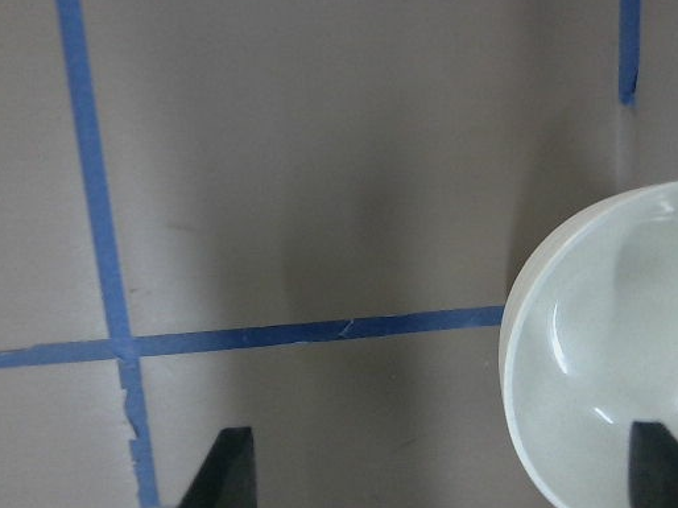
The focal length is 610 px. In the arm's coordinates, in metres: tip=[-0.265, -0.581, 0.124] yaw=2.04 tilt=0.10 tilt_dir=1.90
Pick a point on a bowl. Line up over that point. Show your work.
Bowl: at (660, 306)
Where the gripper would land: (390, 303)
Error right in the picture ≈ 0.134 m
Error up in the picture ≈ -0.006 m
Picture right, in the arm's axes = (cos(yaw), sin(yaw)) = (cos(2.04), sin(2.04)) = (-0.452, 0.892)
Picture up, in the arm's axes = (-sin(yaw), cos(yaw)) = (-0.892, -0.452)
Move = error right * picture right + error up * picture up = 0.134 * (-0.452, 0.892) + (-0.006) * (-0.892, -0.452) = (-0.055, 0.122) m
Target = tip + move = (-0.265, -0.581) + (-0.055, 0.122) = (-0.320, -0.459) m
Distance to move = sqrt((-0.055)^2 + 0.122^2) = 0.134 m
Already lined up (within 0.02 m)? 0.134 >= 0.02, so no
